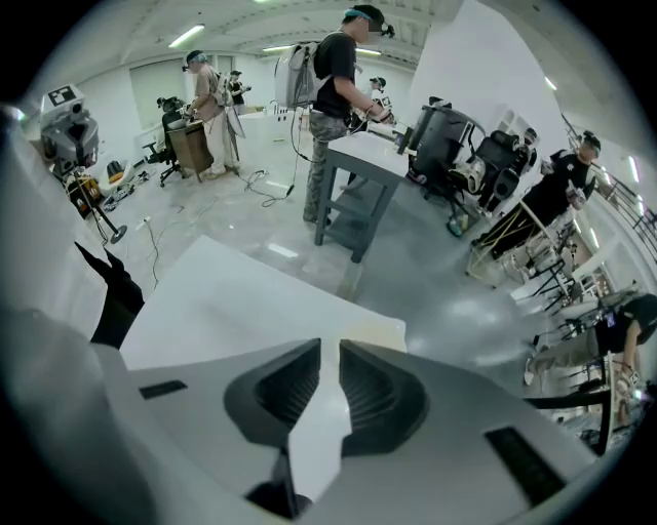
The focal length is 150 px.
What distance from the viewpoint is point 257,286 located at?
0.721ft

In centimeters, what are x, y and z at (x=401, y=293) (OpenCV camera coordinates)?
(42.7, 17.0, 84.4)

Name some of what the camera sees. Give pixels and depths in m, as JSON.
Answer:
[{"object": "grey table", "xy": [359, 164], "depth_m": 0.675}]

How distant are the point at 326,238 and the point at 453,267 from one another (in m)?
1.086

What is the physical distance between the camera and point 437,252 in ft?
3.602

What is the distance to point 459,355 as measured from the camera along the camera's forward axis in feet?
2.177

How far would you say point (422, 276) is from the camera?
939 millimetres

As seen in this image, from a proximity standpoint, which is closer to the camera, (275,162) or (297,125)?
(275,162)

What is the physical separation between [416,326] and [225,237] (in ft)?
5.137

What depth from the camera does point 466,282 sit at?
0.976m

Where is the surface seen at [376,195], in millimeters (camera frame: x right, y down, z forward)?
(362, -522, 1087)

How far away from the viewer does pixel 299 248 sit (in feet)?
4.143

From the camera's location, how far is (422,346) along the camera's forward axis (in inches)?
26.98

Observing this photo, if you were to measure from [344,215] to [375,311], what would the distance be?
2.781 ft

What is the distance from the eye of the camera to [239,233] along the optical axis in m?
1.256

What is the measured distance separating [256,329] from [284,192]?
1792mm

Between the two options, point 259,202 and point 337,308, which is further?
point 259,202

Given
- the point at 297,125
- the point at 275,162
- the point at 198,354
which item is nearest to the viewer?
the point at 198,354
